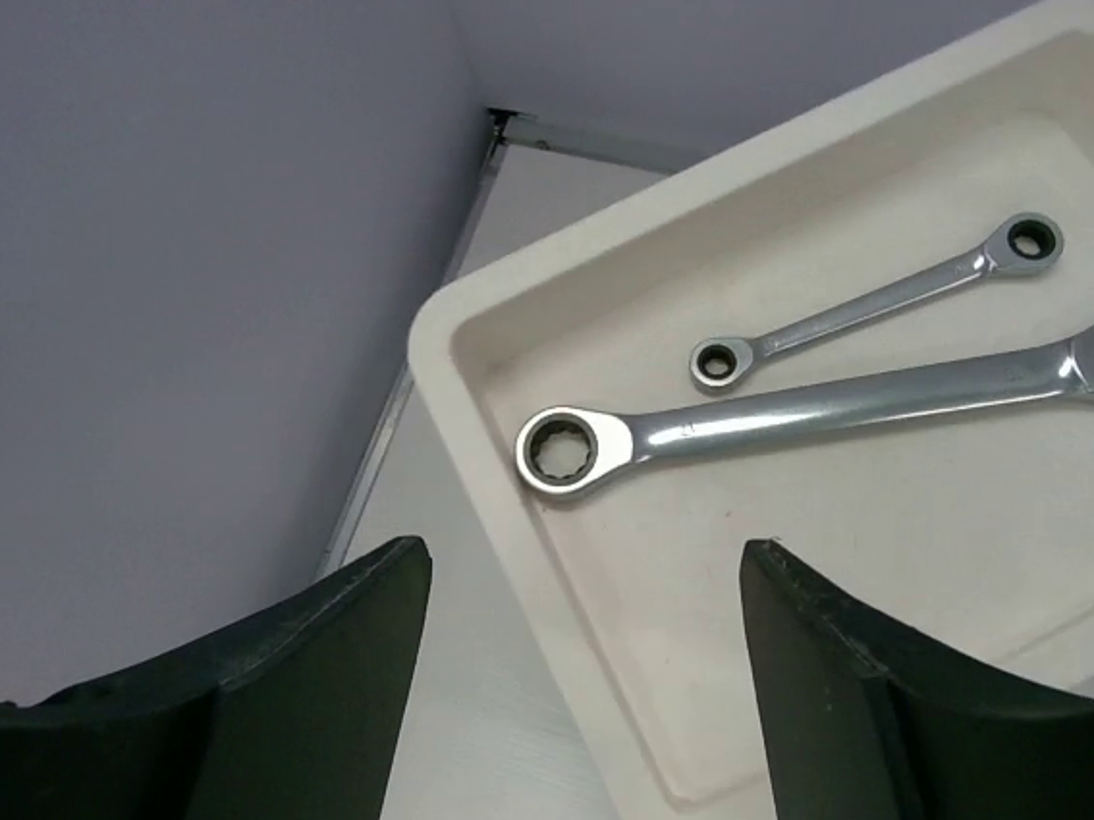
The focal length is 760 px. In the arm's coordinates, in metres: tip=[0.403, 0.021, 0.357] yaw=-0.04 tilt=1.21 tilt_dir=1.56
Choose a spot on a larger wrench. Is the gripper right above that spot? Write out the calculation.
Larger wrench: pixel (1087, 367)
Going straight down, the gripper lands at: (618, 619)
Offset right in the image ≈ 0.154 m
Offset up in the image ≈ 0.078 m
Image right, in the arm's axes = (cos(yaw), sin(yaw)) = (cos(-0.04), sin(-0.04)) = (0.999, -0.040)
Image up, in the arm's axes = (-sin(yaw), cos(yaw)) = (0.040, 0.999)
Move = offset right * image right + offset up * image up = 0.154 * (0.999, -0.040) + 0.078 * (0.040, 0.999) = (0.157, 0.072) m
Goal = tip + move = (0.403, 0.021) + (0.157, 0.072) = (0.560, 0.093) m
Distance to move = sqrt(0.157^2 + 0.072^2) = 0.173 m
Lined up (within 0.02 m)? 0.173 >= 0.02, so no
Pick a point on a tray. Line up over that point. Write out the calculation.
Tray: pixel (1044, 537)
Going straight down, the gripper lands at: (618, 619)
Offset right in the image ≈ 0.136 m
Offset up in the image ≈ 0.024 m
Image right, in the arm's axes = (cos(yaw), sin(yaw)) = (cos(-0.04), sin(-0.04)) = (0.999, -0.040)
Image up, in the arm's axes = (-sin(yaw), cos(yaw)) = (0.040, 0.999)
Move = offset right * image right + offset up * image up = 0.136 * (0.999, -0.040) + 0.024 * (0.040, 0.999) = (0.137, 0.019) m
Goal = tip + move = (0.403, 0.021) + (0.137, 0.019) = (0.540, 0.040) m
Distance to move = sqrt(0.137^2 + 0.019^2) = 0.138 m
Lined up already (within 0.02 m)? 0.138 >= 0.02, so no
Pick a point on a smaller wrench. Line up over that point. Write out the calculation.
Smaller wrench: pixel (1027, 244)
Going straight down, the gripper lands at: (618, 619)
Offset right in the image ≈ 0.147 m
Offset up in the image ≈ 0.131 m
Image right, in the arm's axes = (cos(yaw), sin(yaw)) = (cos(-0.04), sin(-0.04)) = (0.999, -0.040)
Image up, in the arm's axes = (-sin(yaw), cos(yaw)) = (0.040, 0.999)
Move = offset right * image right + offset up * image up = 0.147 * (0.999, -0.040) + 0.131 * (0.040, 0.999) = (0.152, 0.125) m
Goal = tip + move = (0.403, 0.021) + (0.152, 0.125) = (0.555, 0.146) m
Distance to move = sqrt(0.152^2 + 0.125^2) = 0.197 m
Lined up already (within 0.02 m)? 0.197 >= 0.02, so no
